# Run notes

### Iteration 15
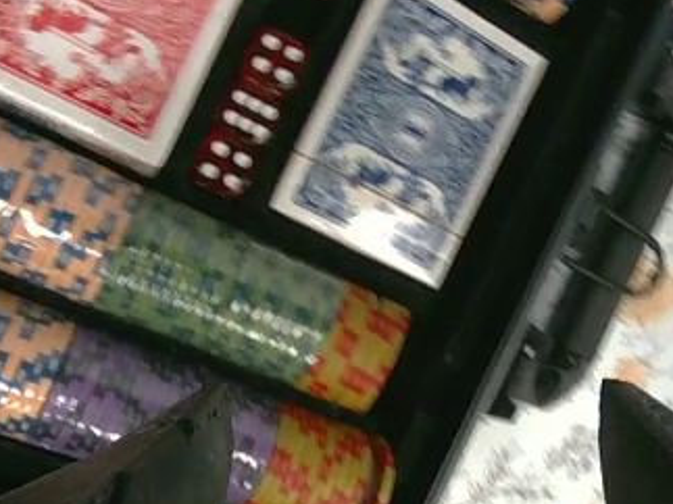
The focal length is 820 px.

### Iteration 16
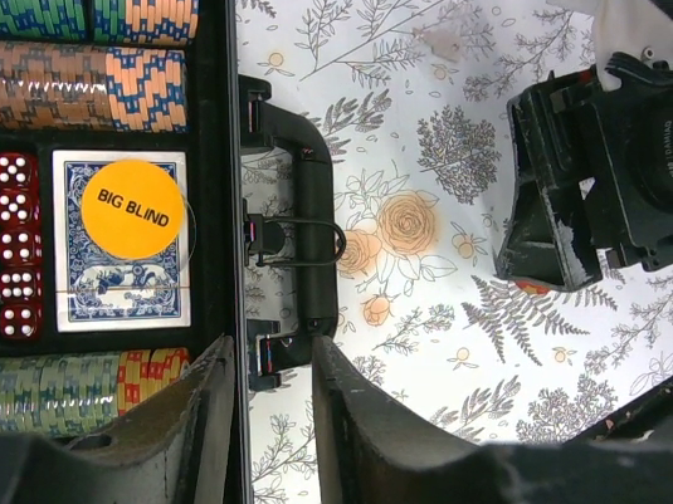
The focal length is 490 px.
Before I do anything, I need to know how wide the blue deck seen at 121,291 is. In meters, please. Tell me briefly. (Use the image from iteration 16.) About 0.06 m.
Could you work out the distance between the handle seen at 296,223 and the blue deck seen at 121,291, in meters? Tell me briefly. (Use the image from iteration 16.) ~0.10 m
